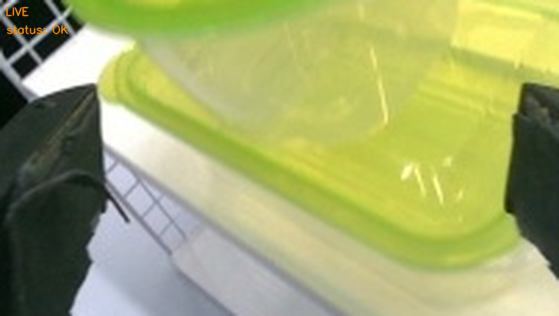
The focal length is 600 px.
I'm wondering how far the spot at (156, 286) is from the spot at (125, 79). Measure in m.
0.290m

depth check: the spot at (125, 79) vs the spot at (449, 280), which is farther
the spot at (125, 79)

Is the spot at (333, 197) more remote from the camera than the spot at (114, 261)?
no

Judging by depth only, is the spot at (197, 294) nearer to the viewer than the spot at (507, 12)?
no

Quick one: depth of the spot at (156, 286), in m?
0.464m

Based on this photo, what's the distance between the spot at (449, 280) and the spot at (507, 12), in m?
0.081m

